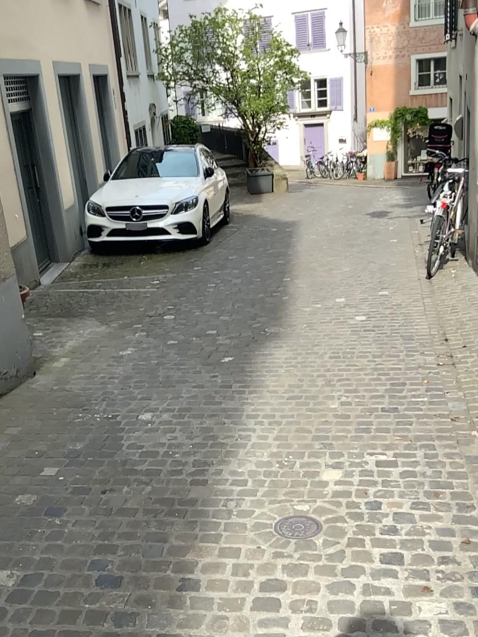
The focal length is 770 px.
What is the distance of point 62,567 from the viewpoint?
2.72 metres

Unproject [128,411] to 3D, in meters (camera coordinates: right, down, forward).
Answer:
(-0.62, 0.52, 4.26)

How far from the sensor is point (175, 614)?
242 centimetres

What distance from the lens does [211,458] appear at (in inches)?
142

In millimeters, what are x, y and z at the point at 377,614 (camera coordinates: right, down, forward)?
(434, 925, 2374)

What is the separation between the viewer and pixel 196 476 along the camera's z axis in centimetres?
342

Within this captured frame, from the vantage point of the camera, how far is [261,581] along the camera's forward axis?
102 inches

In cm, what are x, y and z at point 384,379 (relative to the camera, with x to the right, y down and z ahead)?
(85, 36, 450)

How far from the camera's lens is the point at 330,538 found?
2.84 meters

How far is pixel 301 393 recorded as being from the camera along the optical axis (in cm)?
437

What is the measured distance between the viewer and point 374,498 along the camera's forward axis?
3.12m

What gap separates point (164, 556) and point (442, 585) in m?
0.98

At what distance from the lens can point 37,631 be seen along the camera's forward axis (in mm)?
2351
